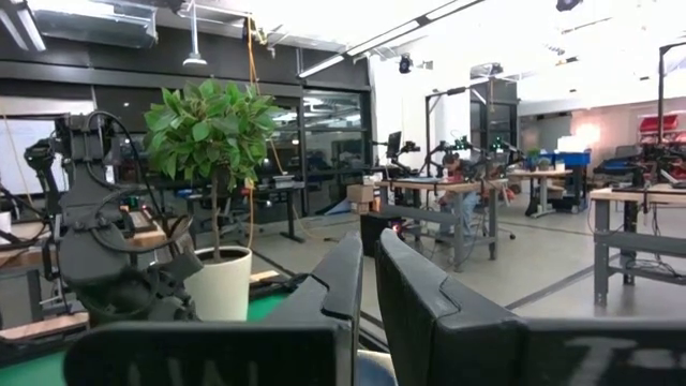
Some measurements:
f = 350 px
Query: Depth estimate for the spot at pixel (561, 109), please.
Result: 5.49 meters
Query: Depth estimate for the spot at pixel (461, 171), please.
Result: 3.77 meters
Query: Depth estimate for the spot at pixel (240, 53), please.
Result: 5.24 meters
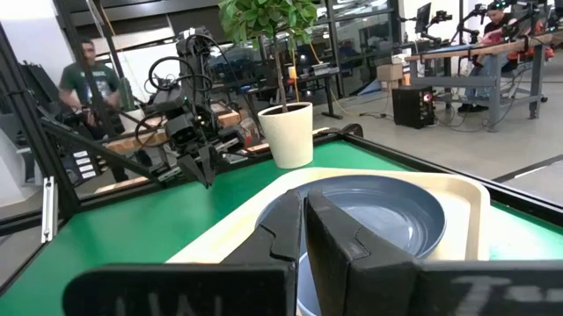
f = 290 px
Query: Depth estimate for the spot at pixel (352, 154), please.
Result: 0.72 meters
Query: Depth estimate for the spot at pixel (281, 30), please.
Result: 0.57 meters
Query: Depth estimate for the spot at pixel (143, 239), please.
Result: 0.51 meters
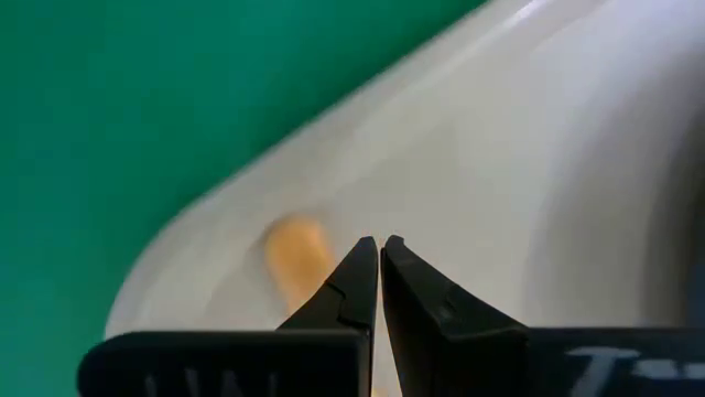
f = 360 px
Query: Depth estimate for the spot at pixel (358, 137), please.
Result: 0.12 meters
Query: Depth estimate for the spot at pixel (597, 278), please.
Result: 0.14 meters
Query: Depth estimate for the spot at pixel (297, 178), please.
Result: 0.12 meters
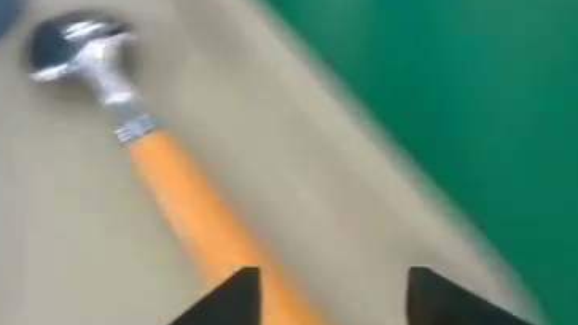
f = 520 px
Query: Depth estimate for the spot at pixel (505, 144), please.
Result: 0.17 meters
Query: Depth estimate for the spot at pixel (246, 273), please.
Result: 0.10 meters
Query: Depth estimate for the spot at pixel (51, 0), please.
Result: 0.23 meters
